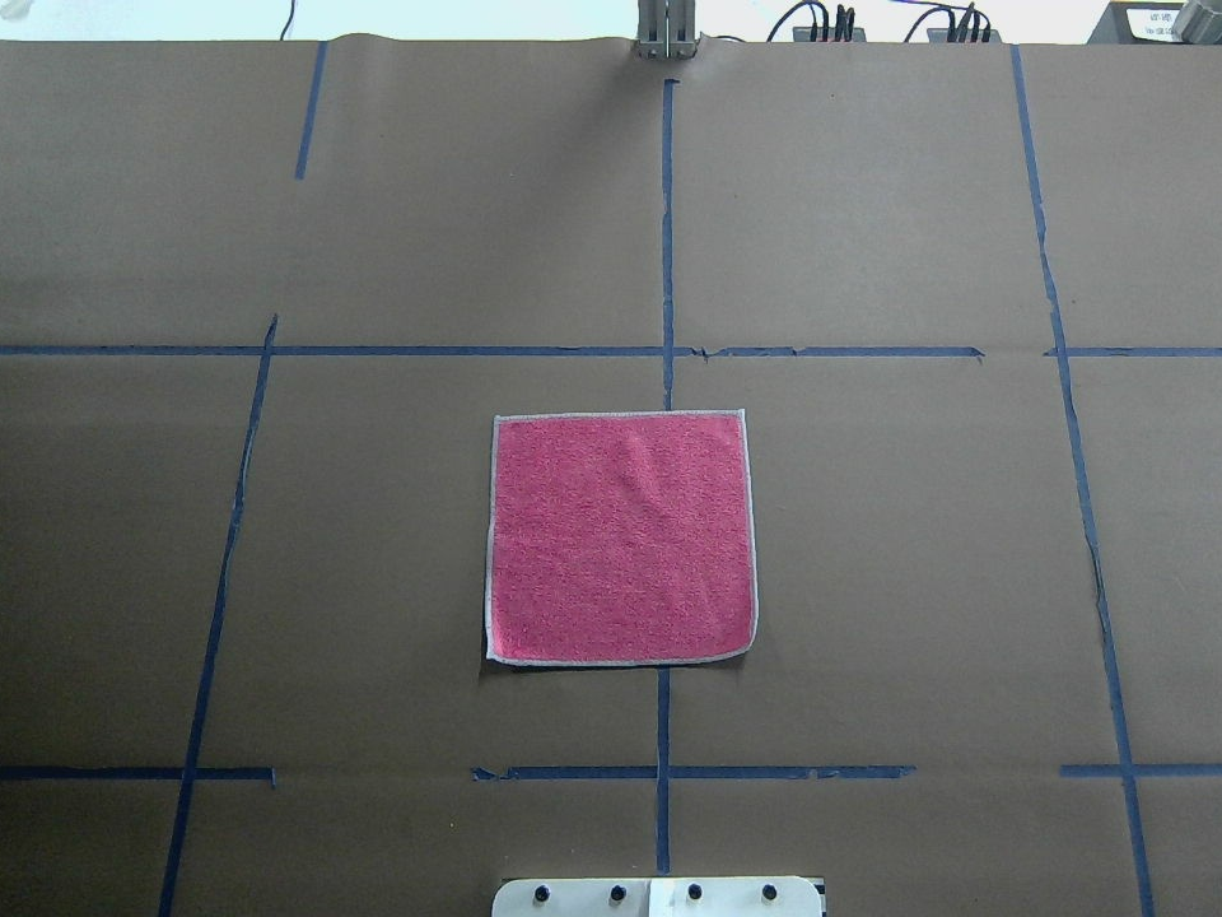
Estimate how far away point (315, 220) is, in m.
0.944
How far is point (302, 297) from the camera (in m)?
0.916
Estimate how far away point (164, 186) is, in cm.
96.6
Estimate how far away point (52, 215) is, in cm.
94.2
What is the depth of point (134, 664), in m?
0.785
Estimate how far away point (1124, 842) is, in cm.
73.9
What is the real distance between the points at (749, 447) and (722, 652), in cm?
20.0
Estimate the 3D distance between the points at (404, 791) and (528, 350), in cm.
42.3
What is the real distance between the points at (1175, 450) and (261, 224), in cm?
95.7
